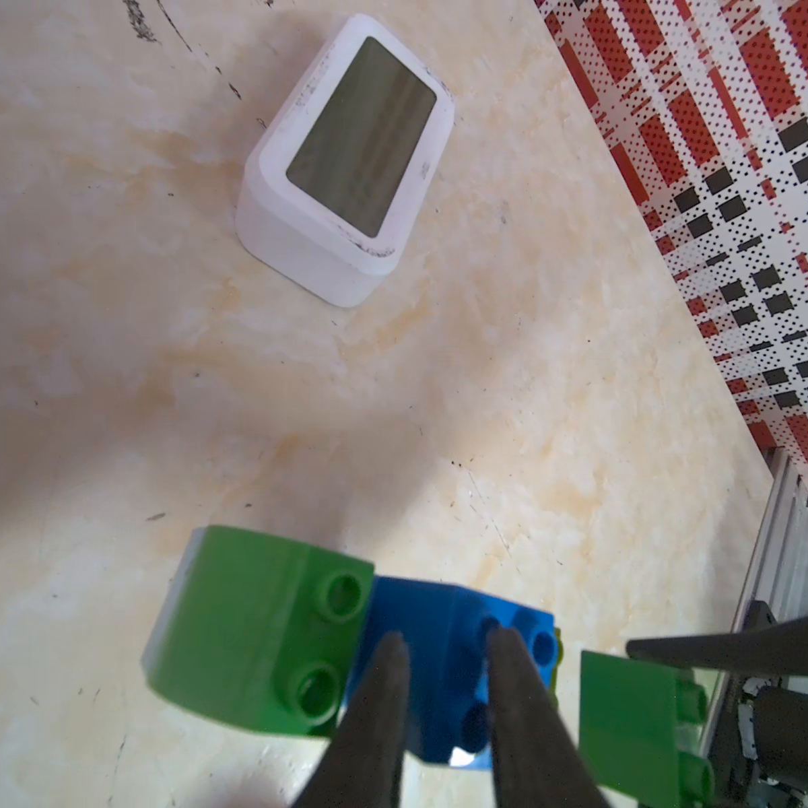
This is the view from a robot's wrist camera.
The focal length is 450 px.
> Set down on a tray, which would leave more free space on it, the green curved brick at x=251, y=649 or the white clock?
The green curved brick.
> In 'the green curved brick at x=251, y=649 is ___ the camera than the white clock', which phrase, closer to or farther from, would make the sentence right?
Closer to.
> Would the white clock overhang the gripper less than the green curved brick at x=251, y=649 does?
No.
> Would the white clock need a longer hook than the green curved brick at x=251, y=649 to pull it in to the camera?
Yes.
